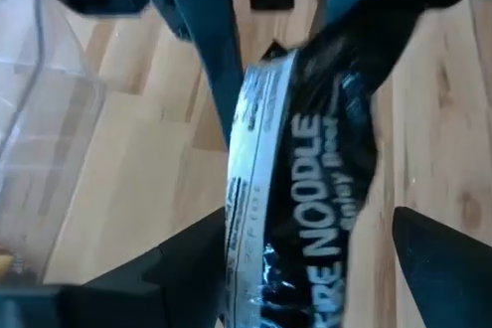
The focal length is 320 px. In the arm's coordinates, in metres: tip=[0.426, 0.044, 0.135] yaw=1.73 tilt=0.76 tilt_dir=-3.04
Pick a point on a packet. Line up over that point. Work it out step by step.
Packet: pixel (307, 164)
Going straight down, the gripper lands at: (319, 222)
Error right in the picture ≈ -0.007 m
Error up in the picture ≈ 0.005 m
Picture right, in the arm's axes = (cos(yaw), sin(yaw)) = (cos(1.73), sin(1.73)) = (-0.159, 0.987)
Picture up, in the arm's axes = (-sin(yaw), cos(yaw)) = (-0.987, -0.159)
Move = error right · picture right + error up · picture up = -0.007 · (-0.159, 0.987) + 0.005 · (-0.987, -0.159) = (-0.004, -0.008) m
New position = tip + move = (0.426, 0.044) + (-0.004, -0.008) = (0.422, 0.036) m
Distance to move = √((-0.004)² + (-0.008)²) = 0.009 m
Lined up before the move (within 0.02 m)? 0.009 < 0.02, so yes
